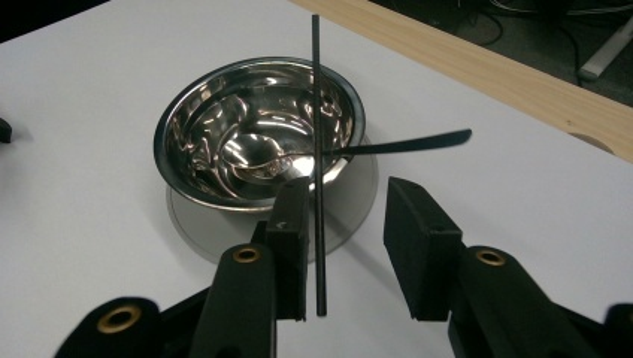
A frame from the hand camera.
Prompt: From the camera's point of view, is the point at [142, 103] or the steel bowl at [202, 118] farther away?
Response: For the steel bowl at [202, 118] versus the point at [142, 103], the deeper object is the point at [142, 103].

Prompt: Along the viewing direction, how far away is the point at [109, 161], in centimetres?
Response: Relative to the camera, the point at [109, 161] sits at a depth of 26.9 cm.

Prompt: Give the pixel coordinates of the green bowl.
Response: This photo doesn't show any green bowl.

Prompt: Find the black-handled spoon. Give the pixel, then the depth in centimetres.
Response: [415, 145], 15.9 cm

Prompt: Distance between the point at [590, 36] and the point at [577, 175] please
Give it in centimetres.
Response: In the real scene, the point at [590, 36] and the point at [577, 175] are separated by 174.5 cm, point to point.

